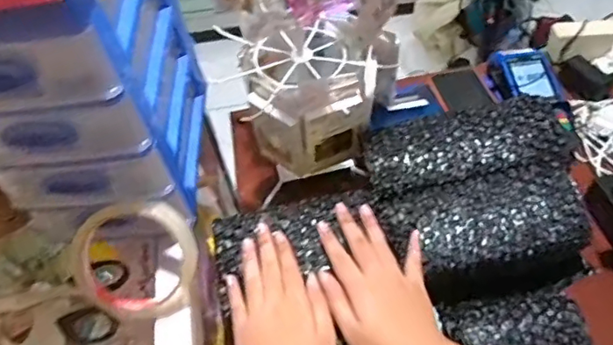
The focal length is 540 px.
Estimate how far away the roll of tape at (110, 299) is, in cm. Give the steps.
Edge pixels: (68, 260), (198, 260)
Real size: about 10.2 cm
Size in the image = 198 - 68 = 130 px
Distance = focal length * real size / size in the image = 540 * 10.2 / 130 = 42.4 cm
